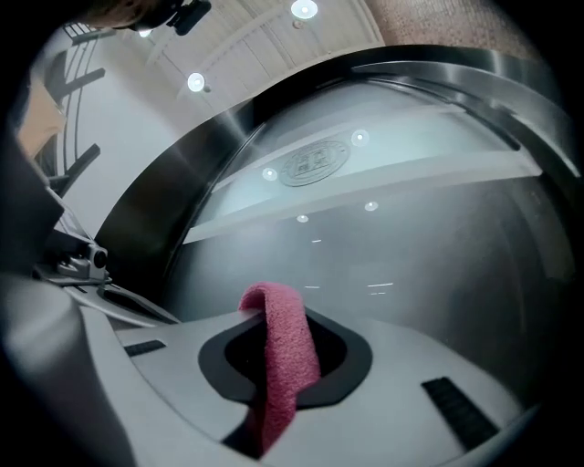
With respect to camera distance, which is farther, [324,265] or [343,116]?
[343,116]

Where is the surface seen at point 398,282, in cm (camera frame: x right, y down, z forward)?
(7.6, 3.5, 8.1)

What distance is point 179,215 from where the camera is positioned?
38.1cm

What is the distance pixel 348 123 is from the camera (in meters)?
0.234

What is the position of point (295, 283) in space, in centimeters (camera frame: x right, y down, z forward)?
(0.3, 4.4, 12.0)

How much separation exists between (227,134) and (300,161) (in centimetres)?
66.3

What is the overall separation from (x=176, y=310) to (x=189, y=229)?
235 millimetres

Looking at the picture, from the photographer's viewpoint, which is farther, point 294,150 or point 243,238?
point 294,150

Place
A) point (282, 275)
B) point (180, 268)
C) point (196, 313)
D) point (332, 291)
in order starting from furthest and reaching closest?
point (180, 268) > point (196, 313) > point (282, 275) > point (332, 291)

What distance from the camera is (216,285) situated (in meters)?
0.170

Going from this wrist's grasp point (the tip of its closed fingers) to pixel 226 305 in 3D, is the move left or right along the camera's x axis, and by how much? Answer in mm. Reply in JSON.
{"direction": "left", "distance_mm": 71}

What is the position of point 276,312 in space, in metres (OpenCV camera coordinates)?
(-0.009, 0.043, 0.070)

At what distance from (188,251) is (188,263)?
44 millimetres

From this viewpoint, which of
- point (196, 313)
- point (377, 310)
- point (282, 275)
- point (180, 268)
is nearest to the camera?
point (377, 310)

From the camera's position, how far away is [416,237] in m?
0.088

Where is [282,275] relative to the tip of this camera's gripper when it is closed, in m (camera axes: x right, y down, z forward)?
(-0.003, -0.013, 0.025)

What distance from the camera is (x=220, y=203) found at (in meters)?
0.316

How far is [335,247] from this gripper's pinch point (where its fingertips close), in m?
0.063

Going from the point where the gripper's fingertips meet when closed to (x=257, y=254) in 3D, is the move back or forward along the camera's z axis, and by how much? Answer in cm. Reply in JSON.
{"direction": "forward", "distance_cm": 5.5}

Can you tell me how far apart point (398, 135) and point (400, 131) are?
0.56 inches

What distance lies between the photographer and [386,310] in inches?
3.01

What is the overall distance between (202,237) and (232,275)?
6.59 inches

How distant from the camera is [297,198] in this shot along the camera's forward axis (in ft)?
0.588

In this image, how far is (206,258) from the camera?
0.218 m

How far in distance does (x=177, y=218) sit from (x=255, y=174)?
0.316 metres

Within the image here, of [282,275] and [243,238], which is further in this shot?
[243,238]

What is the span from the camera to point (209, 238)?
25.1cm
